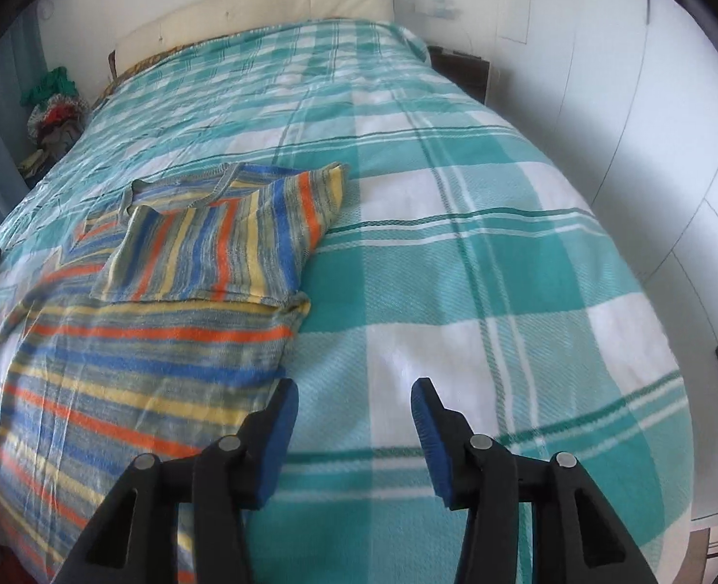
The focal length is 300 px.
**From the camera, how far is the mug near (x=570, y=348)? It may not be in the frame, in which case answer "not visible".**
not visible

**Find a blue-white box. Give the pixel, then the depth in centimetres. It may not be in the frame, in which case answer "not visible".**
not visible

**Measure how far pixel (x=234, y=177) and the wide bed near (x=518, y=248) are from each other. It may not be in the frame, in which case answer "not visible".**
29.9 cm

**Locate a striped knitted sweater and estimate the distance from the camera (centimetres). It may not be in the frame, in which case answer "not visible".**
(x=121, y=364), 16.8 cm

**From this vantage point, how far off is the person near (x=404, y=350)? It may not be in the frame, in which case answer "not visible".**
not visible

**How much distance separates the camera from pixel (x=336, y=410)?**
15.4 cm

